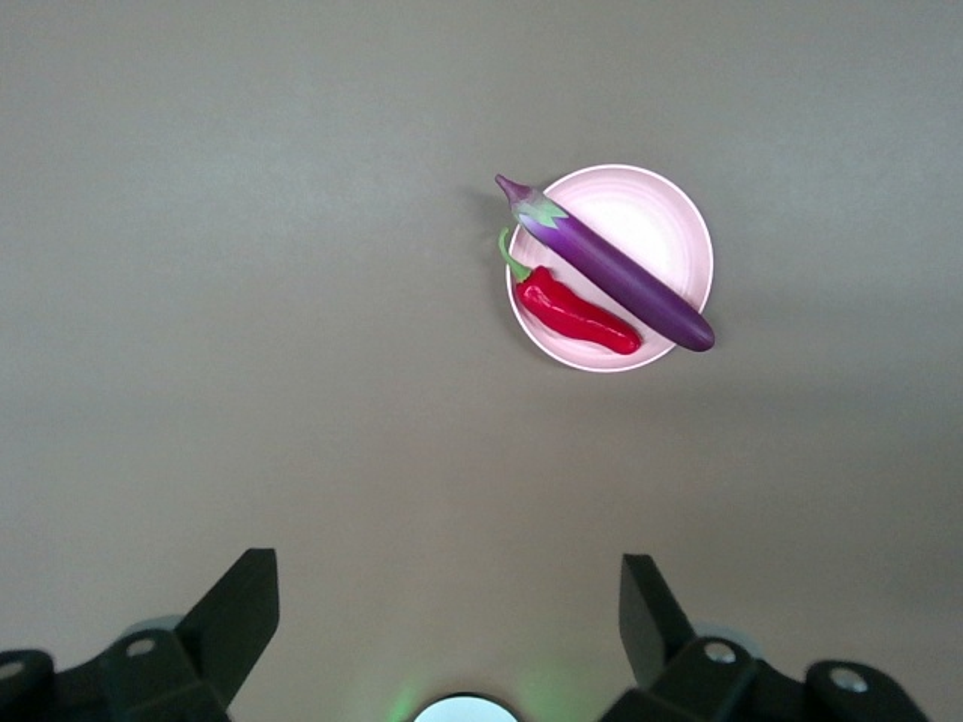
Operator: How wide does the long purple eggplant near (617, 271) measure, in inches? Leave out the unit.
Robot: 1.5
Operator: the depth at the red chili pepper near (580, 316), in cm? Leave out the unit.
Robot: 55.9
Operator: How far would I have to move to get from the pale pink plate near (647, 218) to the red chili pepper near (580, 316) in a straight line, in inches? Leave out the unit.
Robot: 4.7
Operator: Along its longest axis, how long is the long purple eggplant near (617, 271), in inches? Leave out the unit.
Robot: 9.7
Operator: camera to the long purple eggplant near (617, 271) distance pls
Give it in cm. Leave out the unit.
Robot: 53.0
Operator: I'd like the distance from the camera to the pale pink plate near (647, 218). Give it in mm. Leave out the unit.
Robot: 570
